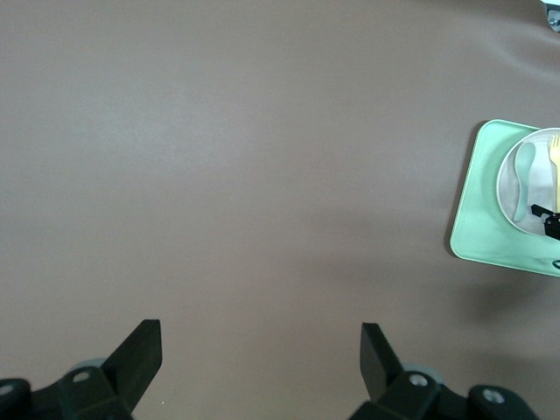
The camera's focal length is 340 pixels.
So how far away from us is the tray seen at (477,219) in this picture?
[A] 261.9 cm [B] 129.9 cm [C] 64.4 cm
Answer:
[C]
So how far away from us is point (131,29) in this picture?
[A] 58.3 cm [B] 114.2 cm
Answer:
[A]
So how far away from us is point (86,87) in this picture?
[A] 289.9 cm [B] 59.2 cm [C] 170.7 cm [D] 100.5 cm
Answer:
[B]
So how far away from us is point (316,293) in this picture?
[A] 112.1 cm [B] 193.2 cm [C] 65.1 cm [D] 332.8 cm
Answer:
[C]
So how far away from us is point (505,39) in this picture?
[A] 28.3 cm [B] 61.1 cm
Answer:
[B]
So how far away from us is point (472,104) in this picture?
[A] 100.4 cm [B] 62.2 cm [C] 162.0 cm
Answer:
[B]
